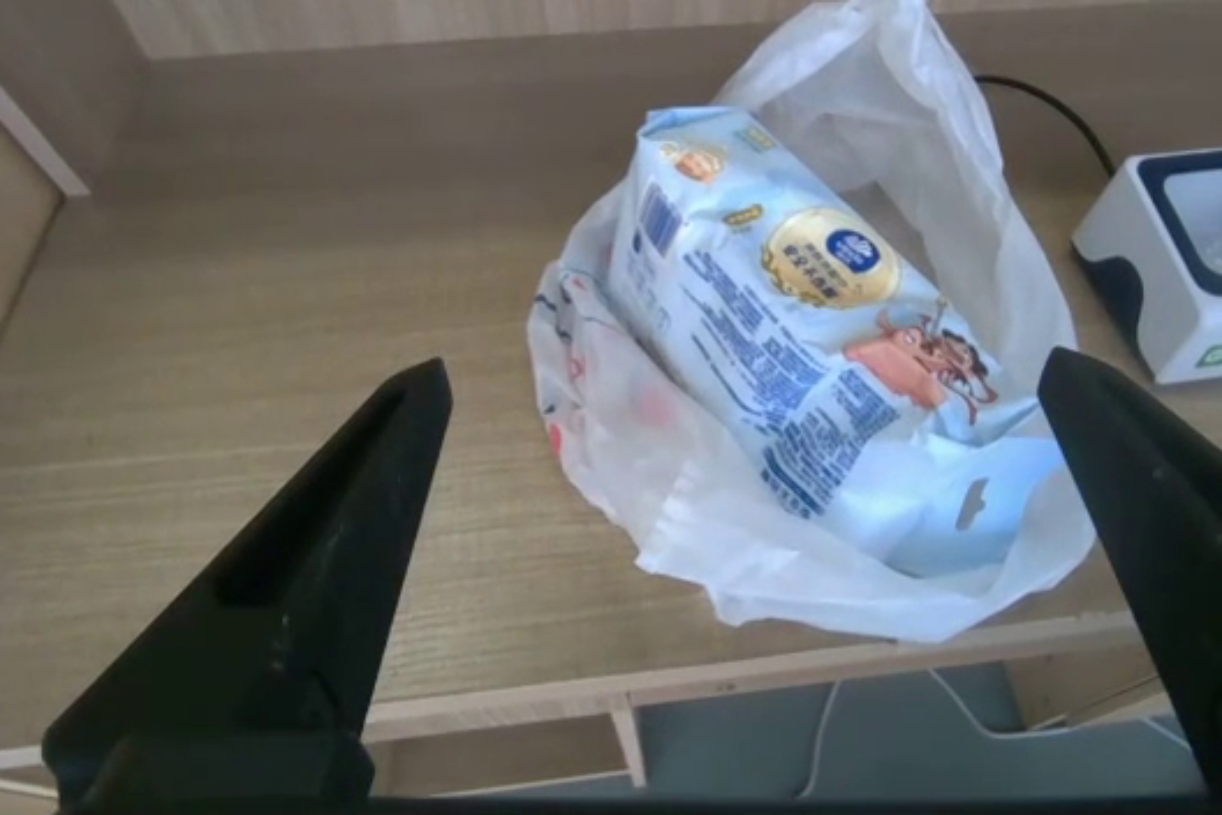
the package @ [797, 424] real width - 230mm
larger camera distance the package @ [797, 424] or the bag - The bag
